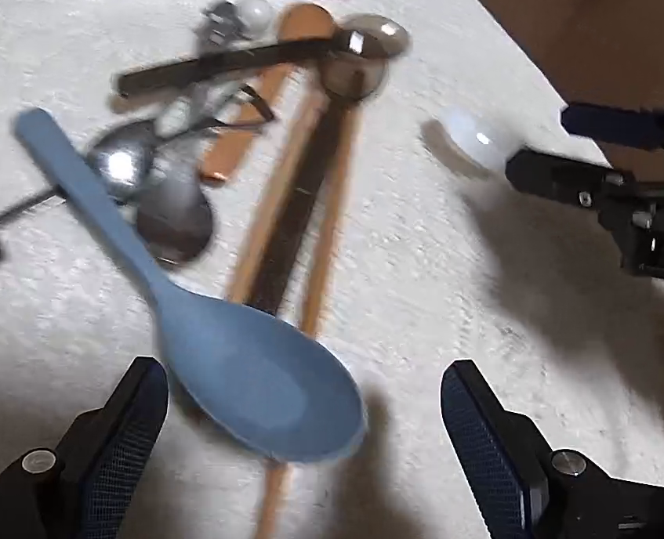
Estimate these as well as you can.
Comparing the blue spoon seen at column 215, row 317 and the spot at pixel column 237, row 203, the more distant object is the spot at pixel column 237, row 203.
The spot at pixel column 411, row 11 lies at roughly twenty-nine centimetres from the camera.
Straight-line distance, the spot at pixel column 375, row 418 to the blue spoon seen at column 215, row 317: six centimetres.
The distance from the spot at pixel column 7, row 458 to the spot at pixel column 411, row 11 is thirty-two centimetres.
The spot at pixel column 244, row 72 and the spot at pixel column 532, row 216 differ in depth, and the closer of them is the spot at pixel column 244, row 72.
The distance of the spot at pixel column 532, row 216 from the spot at pixel column 201, row 184 is about sixteen centimetres.
Comparing the spot at pixel column 7, row 458 and the spot at pixel column 375, row 418, the more distant object is the spot at pixel column 375, row 418.
In this image, the depth of the spot at pixel column 201, row 184 is roughly sixteen centimetres.
